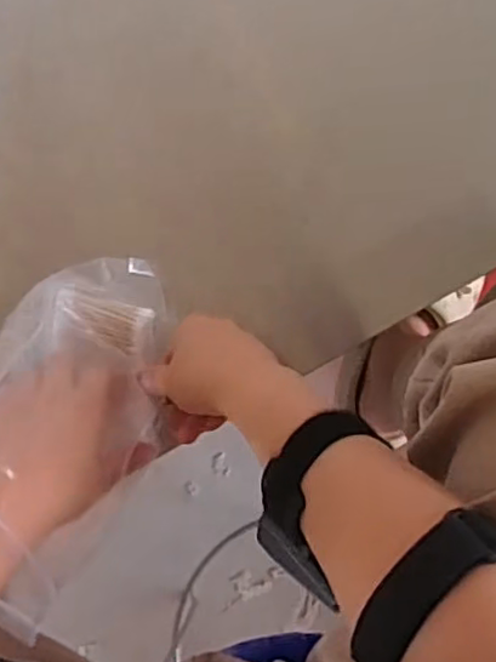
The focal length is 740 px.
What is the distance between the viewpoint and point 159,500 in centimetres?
102.0

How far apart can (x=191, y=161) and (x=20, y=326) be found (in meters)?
0.186

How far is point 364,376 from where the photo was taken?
727mm

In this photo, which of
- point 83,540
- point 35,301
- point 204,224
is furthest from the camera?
point 83,540

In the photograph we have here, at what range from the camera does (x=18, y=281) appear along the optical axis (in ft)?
1.979

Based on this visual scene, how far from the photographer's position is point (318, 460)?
38.2 centimetres

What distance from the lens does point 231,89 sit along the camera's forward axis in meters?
0.579

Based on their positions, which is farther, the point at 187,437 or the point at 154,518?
the point at 154,518

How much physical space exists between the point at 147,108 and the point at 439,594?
429 millimetres

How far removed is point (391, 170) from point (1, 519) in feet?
1.222

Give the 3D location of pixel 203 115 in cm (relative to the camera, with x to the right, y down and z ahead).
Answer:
(-3.6, -17.4, 58.6)

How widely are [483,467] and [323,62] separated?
35.0cm

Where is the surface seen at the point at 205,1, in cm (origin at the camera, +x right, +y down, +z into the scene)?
(-3.4, -26.4, 57.5)

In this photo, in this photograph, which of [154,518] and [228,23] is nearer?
[228,23]

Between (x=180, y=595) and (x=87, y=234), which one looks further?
(x=180, y=595)

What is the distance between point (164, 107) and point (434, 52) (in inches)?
8.64

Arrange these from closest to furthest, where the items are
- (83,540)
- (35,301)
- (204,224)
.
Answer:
(35,301) < (204,224) < (83,540)

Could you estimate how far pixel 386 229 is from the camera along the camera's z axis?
57.8 centimetres

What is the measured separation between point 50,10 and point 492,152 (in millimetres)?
373

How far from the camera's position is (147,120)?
59.0cm

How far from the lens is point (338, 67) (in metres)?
0.567

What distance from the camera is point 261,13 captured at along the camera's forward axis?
56.9 centimetres

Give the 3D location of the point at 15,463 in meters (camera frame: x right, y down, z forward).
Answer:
(-0.119, 0.067, 0.399)
